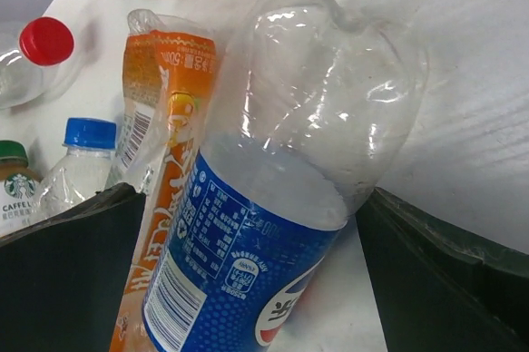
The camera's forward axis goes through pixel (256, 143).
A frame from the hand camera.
(1) Where does the orange label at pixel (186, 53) lie, in meters, relative to the point between the gripper's closed fingertips? Use camera axes x forward, y left, z up.
Solution: (0.011, 0.026, 0.055)
